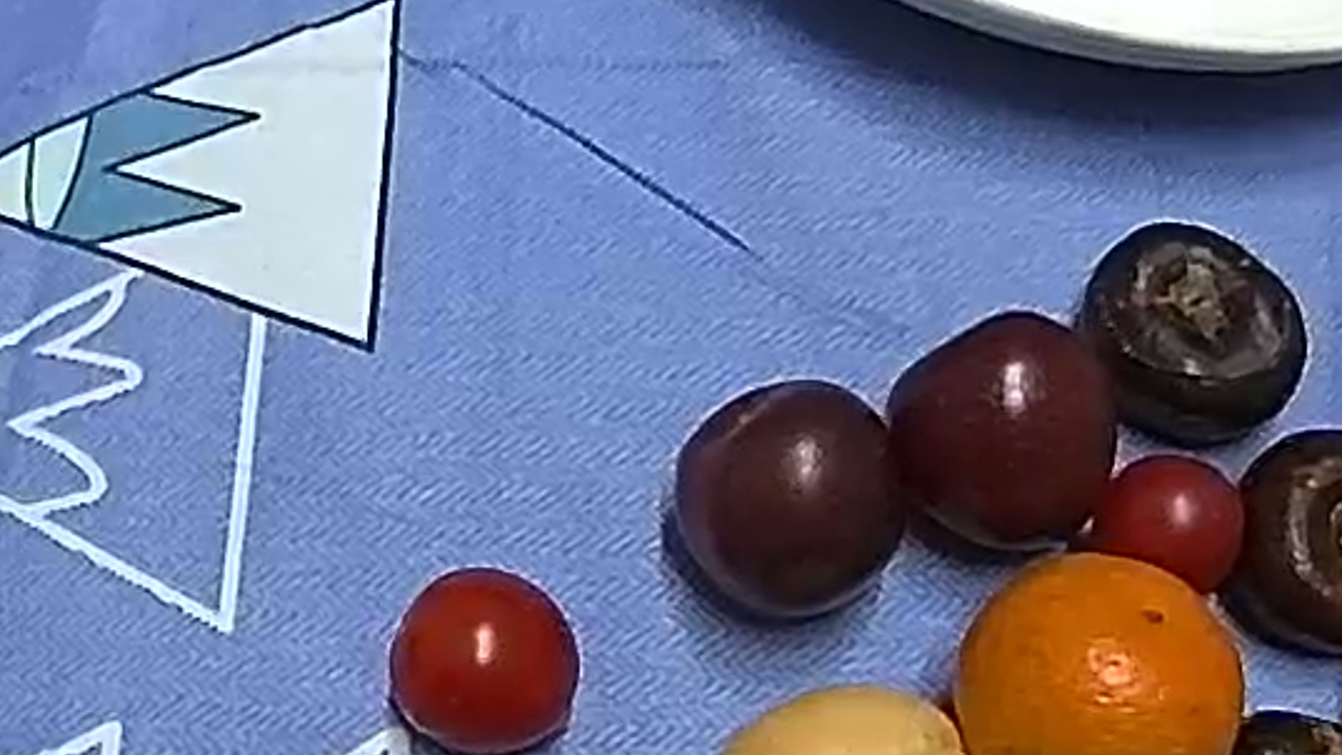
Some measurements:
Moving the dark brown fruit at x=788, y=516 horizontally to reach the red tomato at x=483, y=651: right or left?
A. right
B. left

B

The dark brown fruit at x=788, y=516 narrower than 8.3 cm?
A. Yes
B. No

A

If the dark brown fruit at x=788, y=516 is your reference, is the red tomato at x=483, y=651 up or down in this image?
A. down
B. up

A

